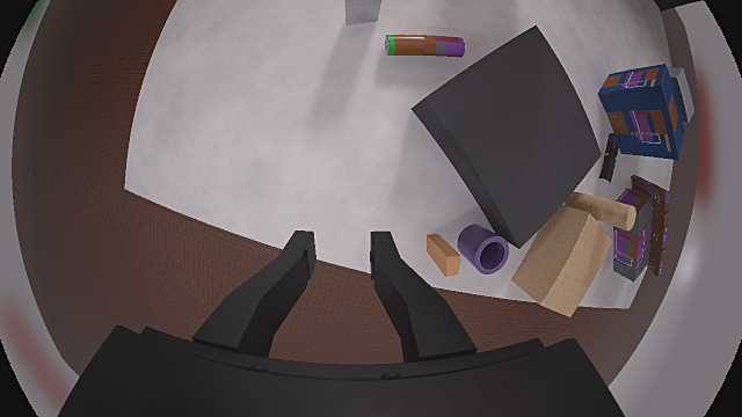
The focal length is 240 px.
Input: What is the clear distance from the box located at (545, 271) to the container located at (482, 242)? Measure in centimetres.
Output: approx. 5.5 cm
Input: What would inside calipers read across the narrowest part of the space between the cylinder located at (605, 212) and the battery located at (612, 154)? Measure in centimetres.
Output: approx. 5.1 cm
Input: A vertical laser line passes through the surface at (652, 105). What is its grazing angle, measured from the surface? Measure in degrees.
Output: approx. 0 degrees
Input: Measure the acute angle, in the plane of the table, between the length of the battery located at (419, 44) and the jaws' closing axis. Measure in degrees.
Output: approx. 6 degrees
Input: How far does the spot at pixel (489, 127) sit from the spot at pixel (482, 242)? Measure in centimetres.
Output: approx. 8.7 cm
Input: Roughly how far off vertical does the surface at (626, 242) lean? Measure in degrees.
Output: approx. 0 degrees
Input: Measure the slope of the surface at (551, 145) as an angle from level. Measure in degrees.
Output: approx. 0 degrees
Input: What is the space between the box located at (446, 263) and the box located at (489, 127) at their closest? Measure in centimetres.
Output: approx. 4.6 cm
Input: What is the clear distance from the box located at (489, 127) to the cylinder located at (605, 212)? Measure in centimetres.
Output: approx. 3.0 cm
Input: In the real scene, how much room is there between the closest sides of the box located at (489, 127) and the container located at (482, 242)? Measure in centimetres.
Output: approx. 0.6 cm
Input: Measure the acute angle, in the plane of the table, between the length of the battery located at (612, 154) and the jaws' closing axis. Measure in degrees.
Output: approx. 69 degrees
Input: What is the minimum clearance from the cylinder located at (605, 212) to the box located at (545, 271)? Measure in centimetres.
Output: approx. 0.5 cm
